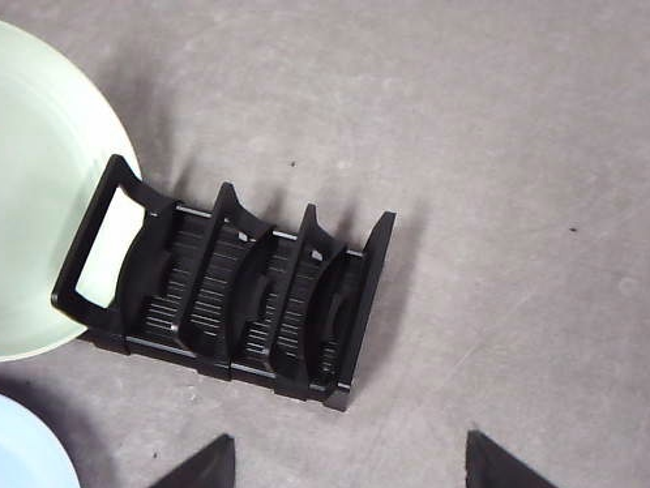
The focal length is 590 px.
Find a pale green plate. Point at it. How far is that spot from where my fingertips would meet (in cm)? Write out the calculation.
Where the fingertips would meet: pixel (354, 452), depth ≈ 12.3 cm
Pale green plate: pixel (21, 133), depth ≈ 38.1 cm
Forward = object depth − fingertip depth = 38.1 − 12.3 = 25.8 cm
Right of the fingertips ≈ -21.2 cm
Down from the fingertips ≈ -14.4 cm
Distance = √(forward² + right² + down²) = √(25.8² + (-21.2)² + (-14.4)²) = 36.4 cm
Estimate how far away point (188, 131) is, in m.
0.468
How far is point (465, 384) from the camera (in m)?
0.416
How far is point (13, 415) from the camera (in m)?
0.375
